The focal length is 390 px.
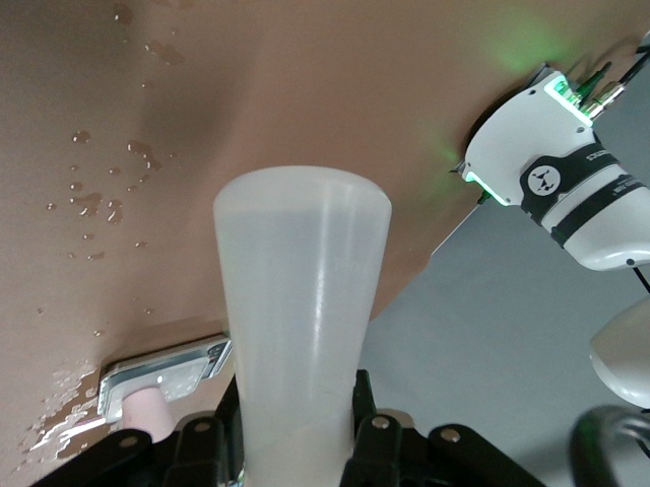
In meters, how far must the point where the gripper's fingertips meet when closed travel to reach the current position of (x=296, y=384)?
0.04

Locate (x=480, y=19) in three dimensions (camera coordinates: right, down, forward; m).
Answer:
(0.151, -0.223, 0.384)

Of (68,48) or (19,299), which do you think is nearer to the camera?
(68,48)

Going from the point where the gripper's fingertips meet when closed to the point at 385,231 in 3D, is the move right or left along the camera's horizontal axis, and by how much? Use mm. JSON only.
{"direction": "right", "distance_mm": 33}

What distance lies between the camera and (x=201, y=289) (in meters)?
0.52

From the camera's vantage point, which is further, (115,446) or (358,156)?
(358,156)

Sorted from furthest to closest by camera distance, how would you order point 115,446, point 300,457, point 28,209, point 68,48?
point 28,209
point 68,48
point 300,457
point 115,446

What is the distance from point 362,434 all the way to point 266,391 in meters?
0.04

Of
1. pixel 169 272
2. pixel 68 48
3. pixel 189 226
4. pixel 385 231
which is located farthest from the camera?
pixel 169 272

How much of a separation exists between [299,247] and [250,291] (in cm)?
2.4

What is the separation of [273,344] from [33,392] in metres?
0.55

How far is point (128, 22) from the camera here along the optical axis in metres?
0.24

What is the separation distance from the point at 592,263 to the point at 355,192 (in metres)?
0.46

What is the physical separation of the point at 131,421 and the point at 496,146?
628mm

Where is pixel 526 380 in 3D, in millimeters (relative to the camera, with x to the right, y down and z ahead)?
(697, 476, 1364)

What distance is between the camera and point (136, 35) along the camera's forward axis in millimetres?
245

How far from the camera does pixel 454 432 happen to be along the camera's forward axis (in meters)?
0.11

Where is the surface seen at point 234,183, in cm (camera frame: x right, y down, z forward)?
(-3.4, -2.2, 14.2)

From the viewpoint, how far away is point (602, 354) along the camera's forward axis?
449 mm

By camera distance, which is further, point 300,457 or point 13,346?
point 13,346

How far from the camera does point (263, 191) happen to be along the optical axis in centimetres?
13.2

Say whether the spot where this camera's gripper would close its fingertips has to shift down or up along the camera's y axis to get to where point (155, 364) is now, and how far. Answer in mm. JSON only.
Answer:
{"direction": "down", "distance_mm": 114}

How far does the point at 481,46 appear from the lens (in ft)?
1.37

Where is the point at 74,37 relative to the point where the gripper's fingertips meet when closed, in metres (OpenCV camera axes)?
(-0.138, -0.183, 0.066)

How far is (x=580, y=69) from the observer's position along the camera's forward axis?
558mm

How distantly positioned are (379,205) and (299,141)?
26.8 centimetres

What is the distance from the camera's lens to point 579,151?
47.3cm
